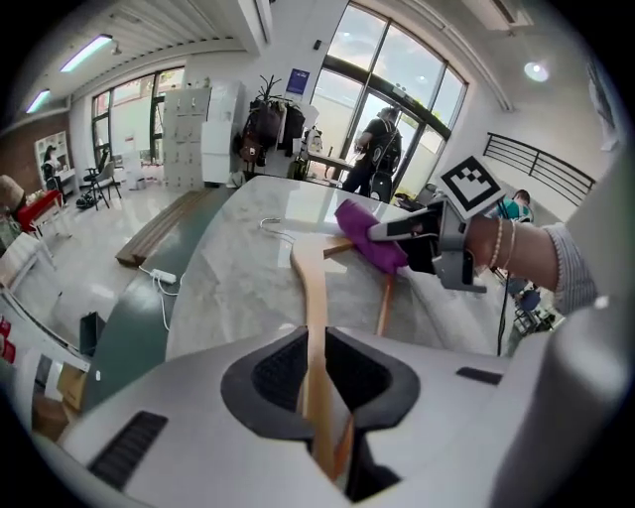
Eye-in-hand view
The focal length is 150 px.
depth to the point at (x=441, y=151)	111.1in
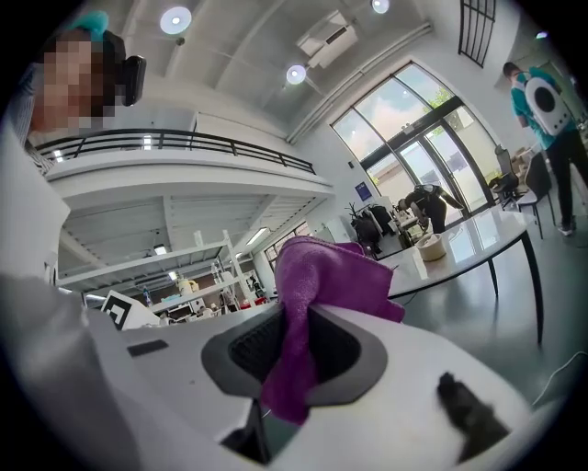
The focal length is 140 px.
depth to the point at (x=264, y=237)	240.4in
